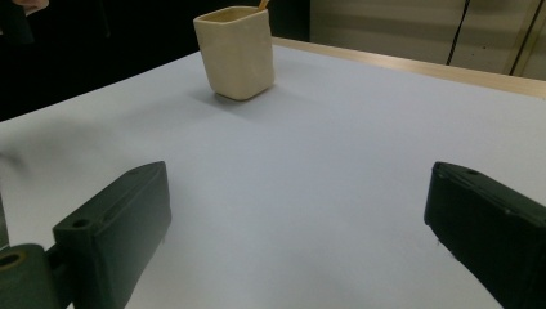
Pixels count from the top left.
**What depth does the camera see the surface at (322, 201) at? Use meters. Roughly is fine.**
0.24 meters

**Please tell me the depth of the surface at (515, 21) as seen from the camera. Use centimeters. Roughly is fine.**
109 centimeters

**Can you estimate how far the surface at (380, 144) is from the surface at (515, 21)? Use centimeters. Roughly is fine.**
127 centimeters

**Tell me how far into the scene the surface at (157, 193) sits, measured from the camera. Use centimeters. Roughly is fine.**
8 centimeters

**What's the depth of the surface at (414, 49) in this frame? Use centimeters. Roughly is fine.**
137 centimeters

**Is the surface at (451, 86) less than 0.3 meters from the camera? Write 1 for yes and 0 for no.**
0

